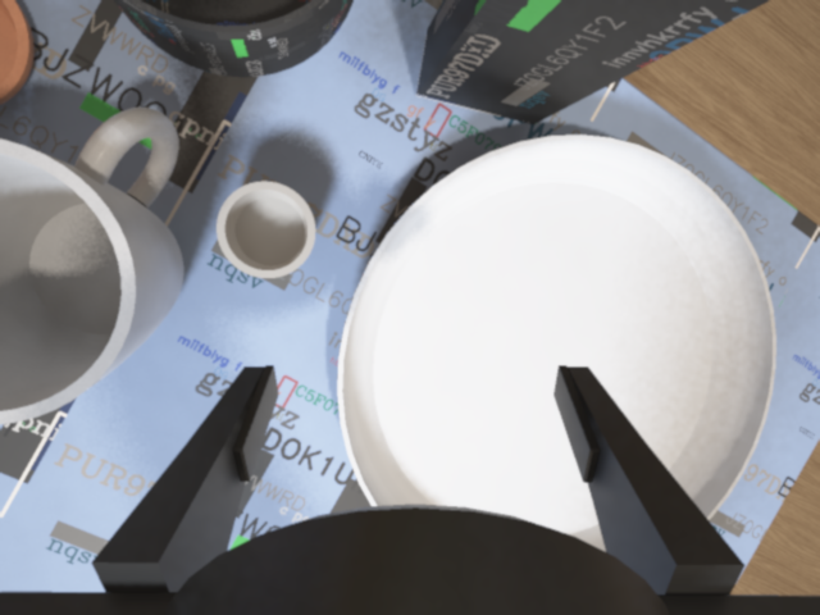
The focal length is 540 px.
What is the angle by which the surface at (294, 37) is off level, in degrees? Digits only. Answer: 90
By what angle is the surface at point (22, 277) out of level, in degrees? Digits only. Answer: 83
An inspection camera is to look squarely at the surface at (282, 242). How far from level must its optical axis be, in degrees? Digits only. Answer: 90
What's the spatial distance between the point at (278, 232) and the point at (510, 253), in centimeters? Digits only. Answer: 11.8
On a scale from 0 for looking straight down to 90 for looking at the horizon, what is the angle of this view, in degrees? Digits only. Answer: 13
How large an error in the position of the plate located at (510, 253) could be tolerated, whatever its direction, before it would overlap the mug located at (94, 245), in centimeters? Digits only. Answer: 7.4
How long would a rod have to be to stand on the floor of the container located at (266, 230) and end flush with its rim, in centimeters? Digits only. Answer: 2.5
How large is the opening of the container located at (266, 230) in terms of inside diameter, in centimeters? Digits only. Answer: 3.5
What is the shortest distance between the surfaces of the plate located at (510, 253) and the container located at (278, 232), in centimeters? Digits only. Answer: 2.6
